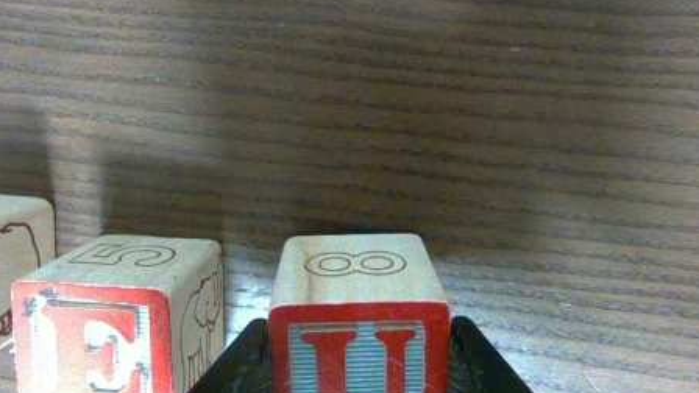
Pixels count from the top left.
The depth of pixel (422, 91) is 10.8 centimeters.
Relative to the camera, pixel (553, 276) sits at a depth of 11.5 centimeters.
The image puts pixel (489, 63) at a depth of 10.6 centimeters.
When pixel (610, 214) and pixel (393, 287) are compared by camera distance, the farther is pixel (610, 214).
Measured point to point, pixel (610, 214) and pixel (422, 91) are 4.9 centimeters apart.
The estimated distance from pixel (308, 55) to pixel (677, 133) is 8.1 centimeters.
